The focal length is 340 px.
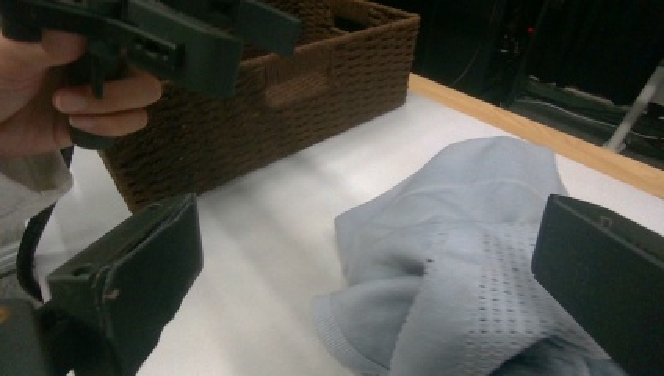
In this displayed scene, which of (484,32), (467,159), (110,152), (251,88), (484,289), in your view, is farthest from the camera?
(484,32)

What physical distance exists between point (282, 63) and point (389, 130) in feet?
0.566

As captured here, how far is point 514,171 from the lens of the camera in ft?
0.641

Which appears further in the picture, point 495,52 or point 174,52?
point 495,52

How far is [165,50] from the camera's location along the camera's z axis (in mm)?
126

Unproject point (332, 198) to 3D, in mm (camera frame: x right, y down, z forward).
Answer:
(1, 11, 345)

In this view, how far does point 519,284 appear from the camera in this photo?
0.092 meters

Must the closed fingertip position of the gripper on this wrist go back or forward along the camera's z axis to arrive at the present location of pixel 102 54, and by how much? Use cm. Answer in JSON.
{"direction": "forward", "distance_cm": 2.5}

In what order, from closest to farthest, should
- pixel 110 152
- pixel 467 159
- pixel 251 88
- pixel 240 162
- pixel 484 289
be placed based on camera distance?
pixel 484 289 < pixel 467 159 < pixel 110 152 < pixel 251 88 < pixel 240 162

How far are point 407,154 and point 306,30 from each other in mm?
340

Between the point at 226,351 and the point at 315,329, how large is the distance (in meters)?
0.062

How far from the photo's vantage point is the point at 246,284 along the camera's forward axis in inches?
10.60

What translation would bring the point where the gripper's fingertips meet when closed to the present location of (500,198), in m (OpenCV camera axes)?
(0.082, -0.001, 0.070)

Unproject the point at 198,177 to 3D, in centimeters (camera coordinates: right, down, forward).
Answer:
(-13.0, -1.0, 33.0)

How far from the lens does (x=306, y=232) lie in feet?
1.018

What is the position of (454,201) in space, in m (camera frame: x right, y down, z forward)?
(0.069, 0.008, 0.191)

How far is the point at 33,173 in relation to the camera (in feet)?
0.700

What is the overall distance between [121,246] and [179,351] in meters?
0.203

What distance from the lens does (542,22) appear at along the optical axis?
1334 millimetres

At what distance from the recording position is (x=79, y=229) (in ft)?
1.024

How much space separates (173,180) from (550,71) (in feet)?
6.520

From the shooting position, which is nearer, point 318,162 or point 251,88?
point 251,88

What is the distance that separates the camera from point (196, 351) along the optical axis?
23.0cm

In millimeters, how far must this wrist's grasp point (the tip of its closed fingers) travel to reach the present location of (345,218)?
192

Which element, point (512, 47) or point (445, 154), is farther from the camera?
point (512, 47)

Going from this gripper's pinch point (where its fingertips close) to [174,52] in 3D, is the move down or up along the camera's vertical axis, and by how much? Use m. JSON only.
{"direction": "up", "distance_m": 0.056}
